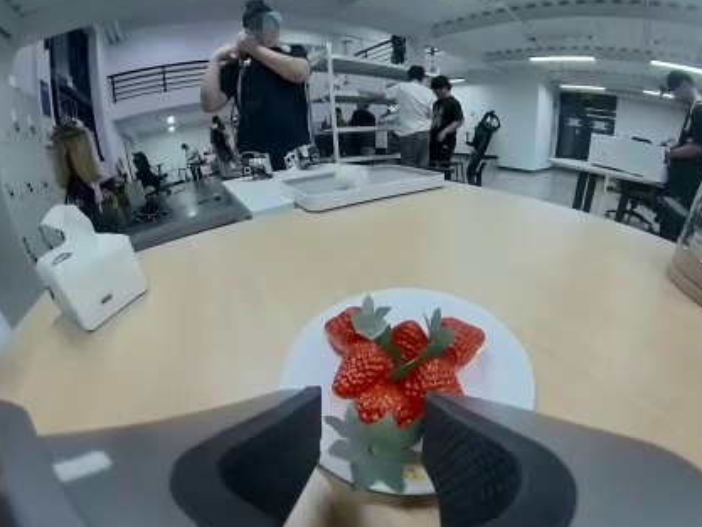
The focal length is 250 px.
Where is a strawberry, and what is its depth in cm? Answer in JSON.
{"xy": [367, 361], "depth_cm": 12.5}
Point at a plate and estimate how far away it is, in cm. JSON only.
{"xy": [499, 376], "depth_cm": 13.3}
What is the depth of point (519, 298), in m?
0.214
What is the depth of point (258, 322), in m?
0.207
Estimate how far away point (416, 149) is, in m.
2.714
